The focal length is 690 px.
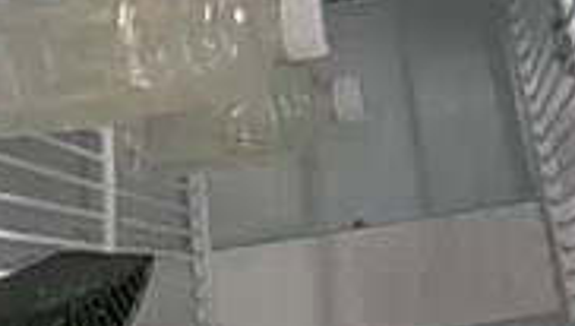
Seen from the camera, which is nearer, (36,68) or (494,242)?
(36,68)

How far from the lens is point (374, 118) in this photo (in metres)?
0.583

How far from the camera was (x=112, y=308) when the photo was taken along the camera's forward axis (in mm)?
161

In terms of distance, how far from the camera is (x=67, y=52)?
0.938 feet

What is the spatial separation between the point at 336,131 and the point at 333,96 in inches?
6.78

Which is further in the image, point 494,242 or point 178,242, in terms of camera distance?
point 178,242

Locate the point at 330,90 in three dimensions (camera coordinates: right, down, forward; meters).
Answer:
(0.027, -0.046, 0.426)

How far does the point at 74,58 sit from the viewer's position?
0.286 m

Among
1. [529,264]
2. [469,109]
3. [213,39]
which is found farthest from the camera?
[469,109]

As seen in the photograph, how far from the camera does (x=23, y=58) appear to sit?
289mm

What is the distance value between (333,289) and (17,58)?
0.330m

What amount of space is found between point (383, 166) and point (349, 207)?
0.146ft

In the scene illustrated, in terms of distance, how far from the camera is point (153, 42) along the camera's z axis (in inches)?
11.04

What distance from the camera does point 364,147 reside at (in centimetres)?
58.1

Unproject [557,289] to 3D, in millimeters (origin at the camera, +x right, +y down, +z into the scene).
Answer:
(204, 96, 507)

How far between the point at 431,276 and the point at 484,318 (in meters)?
0.050

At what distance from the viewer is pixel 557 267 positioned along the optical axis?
19.81 inches

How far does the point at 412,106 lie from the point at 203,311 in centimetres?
23.5

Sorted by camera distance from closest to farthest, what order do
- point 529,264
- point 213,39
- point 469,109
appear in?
point 213,39 < point 529,264 < point 469,109

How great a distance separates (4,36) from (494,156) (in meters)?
0.390

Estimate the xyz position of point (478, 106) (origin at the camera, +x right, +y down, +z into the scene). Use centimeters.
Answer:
(16.2, -4.8, 56.4)

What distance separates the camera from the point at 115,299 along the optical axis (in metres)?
0.162
